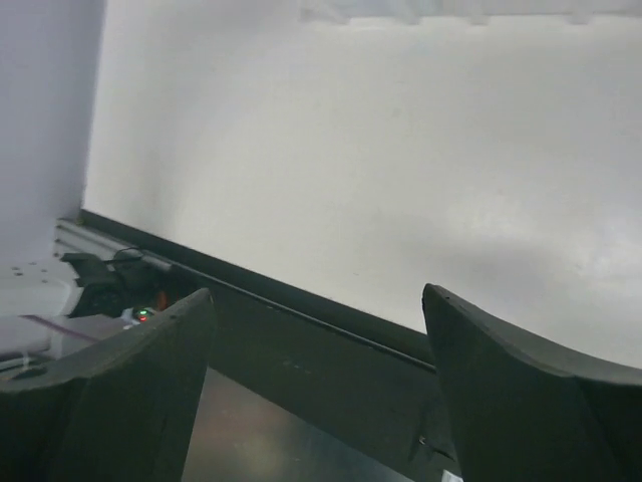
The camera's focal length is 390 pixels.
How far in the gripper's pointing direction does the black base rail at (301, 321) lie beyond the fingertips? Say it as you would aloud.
One hundred sixty-seven millimetres.

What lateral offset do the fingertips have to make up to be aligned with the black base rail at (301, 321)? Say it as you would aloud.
Left: twenty-six millimetres.

